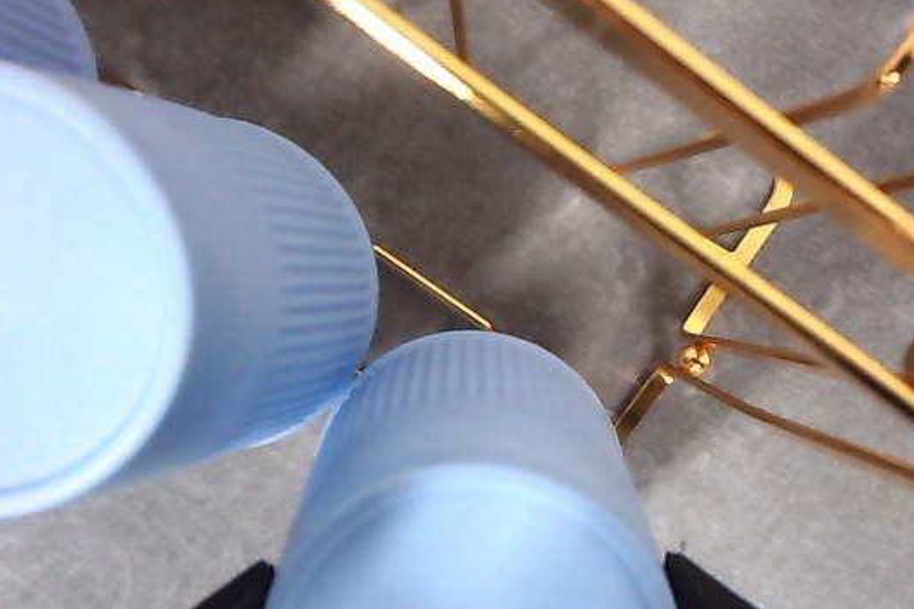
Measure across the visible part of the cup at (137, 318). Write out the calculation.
True span ≈ 5.0 cm
Edges: (137, 96), (137, 478)
Span in the image = 478 − 96 = 382 px
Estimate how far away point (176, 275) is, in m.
0.093
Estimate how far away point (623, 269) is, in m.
0.235
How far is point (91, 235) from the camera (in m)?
0.092
